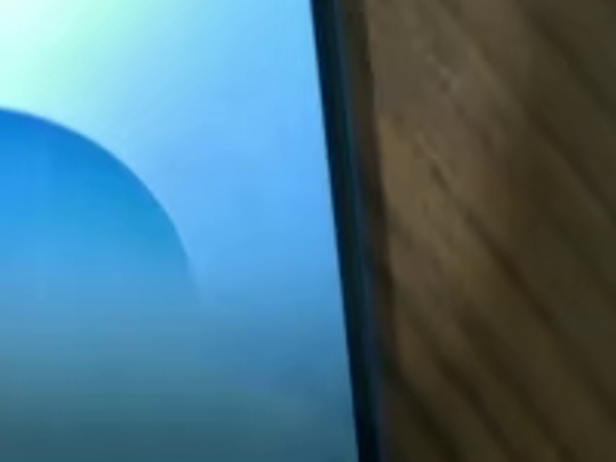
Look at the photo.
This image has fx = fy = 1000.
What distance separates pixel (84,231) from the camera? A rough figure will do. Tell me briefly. The image puts pixel (84,231) at a depth of 10 centimetres.
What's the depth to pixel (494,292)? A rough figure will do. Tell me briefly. The camera is separated from pixel (494,292) by 12 centimetres.
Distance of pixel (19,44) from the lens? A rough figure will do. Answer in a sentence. From the viewpoint of this photo, pixel (19,44) is 10 centimetres away.
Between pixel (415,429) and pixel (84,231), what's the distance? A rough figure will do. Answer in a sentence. In the real scene, pixel (415,429) and pixel (84,231) are separated by 4 centimetres, point to point.
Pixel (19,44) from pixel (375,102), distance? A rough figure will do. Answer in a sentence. Measured in 3D, the distance from pixel (19,44) to pixel (375,102) is 4 centimetres.
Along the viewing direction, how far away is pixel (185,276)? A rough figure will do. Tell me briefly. The camera's distance to pixel (185,276) comes out to 10 centimetres.
